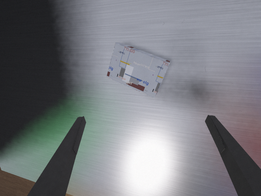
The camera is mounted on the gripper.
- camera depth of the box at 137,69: 7 inches
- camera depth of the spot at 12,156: 16 inches
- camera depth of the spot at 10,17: 10 inches
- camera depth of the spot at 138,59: 7 inches
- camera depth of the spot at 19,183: 79 inches
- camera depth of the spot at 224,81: 7 inches
